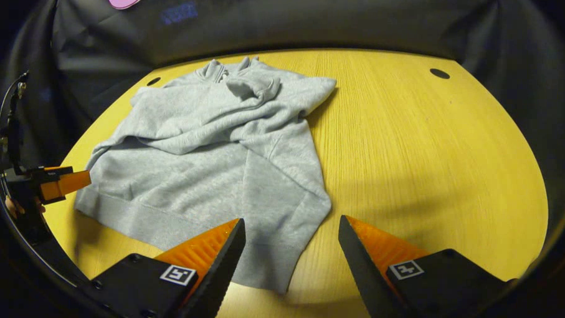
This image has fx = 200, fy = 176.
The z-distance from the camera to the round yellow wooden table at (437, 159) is 202 mm.
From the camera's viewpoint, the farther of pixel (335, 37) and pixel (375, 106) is pixel (335, 37).
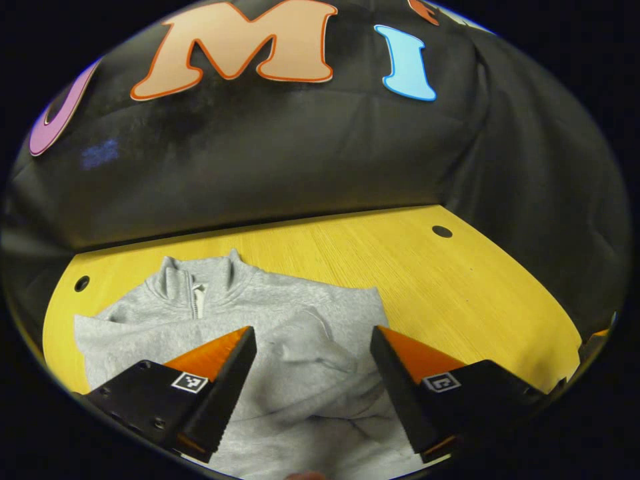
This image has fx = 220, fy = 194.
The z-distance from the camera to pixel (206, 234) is 383 mm.
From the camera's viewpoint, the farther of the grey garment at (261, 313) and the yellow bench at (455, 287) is the yellow bench.
